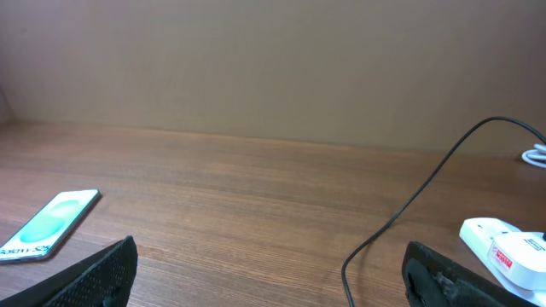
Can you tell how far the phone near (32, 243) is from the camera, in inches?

approx. 13.8 inches

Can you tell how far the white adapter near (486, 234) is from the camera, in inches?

approx. 12.4 inches

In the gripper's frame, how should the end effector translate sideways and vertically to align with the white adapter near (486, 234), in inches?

right 9.8 inches, down 5.7 inches

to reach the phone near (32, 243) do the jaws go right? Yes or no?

no

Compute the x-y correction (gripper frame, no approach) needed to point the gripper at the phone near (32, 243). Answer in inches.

left 12.0 inches, down 7.1 inches

